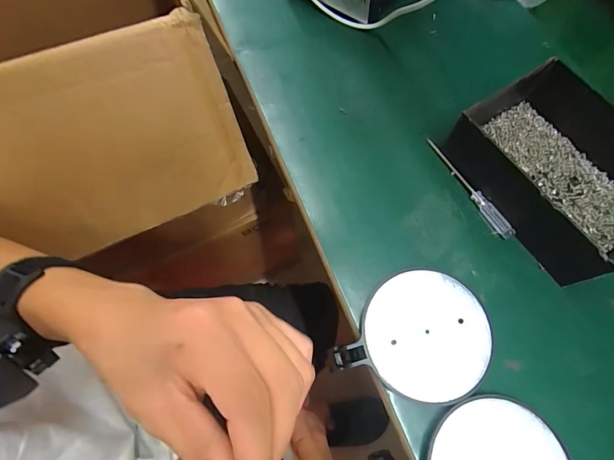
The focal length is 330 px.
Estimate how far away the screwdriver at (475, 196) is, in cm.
30.5
